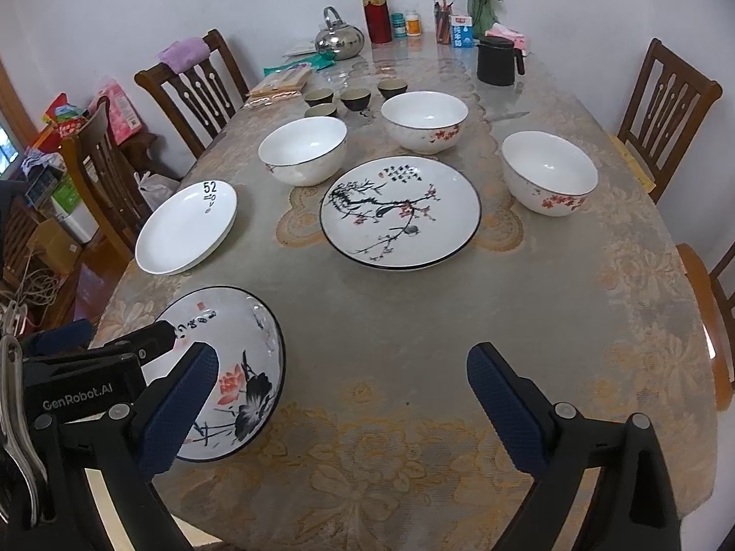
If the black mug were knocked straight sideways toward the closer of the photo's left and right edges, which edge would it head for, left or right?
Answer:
right
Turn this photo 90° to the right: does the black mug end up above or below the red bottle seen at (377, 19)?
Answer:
below
